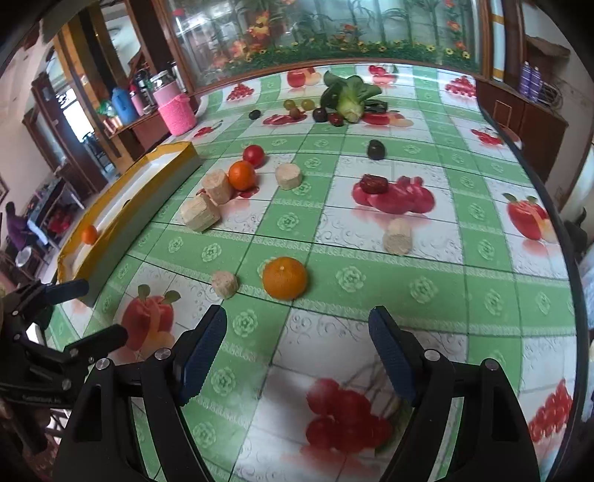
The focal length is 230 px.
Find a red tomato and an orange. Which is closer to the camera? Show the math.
Red tomato: pixel (252, 153), depth ≈ 27.0 cm
Orange: pixel (285, 275), depth ≈ 15.3 cm
Depths: 15.3 < 27.0
Answer: orange
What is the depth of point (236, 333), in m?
0.159
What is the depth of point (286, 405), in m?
0.122
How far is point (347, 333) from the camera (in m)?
0.144
